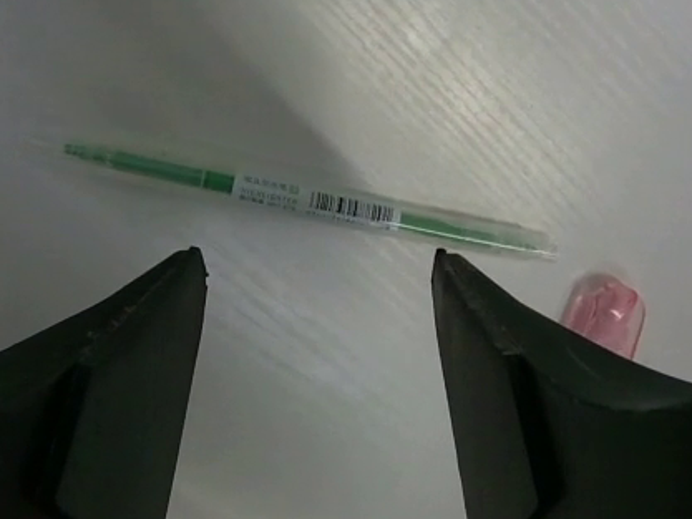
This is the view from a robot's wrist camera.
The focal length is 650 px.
5 cm forward along the gripper axis — would that still leave it short of the green pen at (332, 204)?
No
